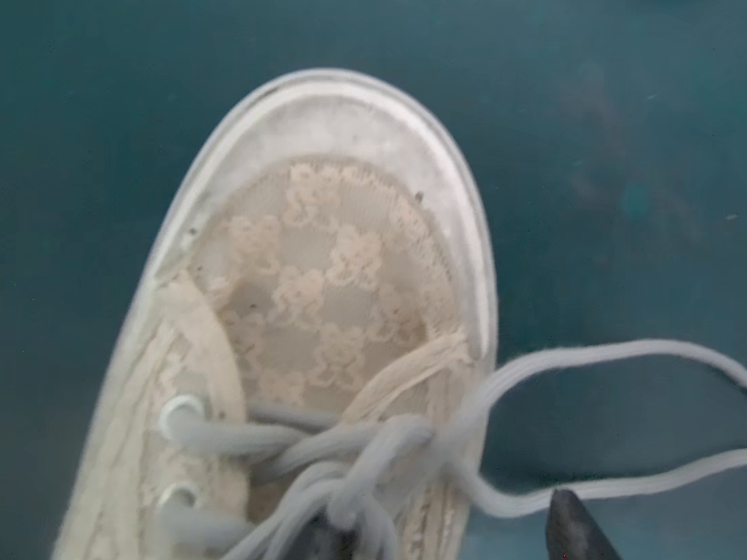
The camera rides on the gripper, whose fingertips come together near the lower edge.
Prompt: How far apart sideways are the gripper tips and the shoe near column 328, row 273, and in what direction (mm)?
Response: Left by 39 mm

Prompt: By how much should the gripper move forward to bring its tips level with the shoe near column 328, row 273 (mm)?
Response: Around 66 mm

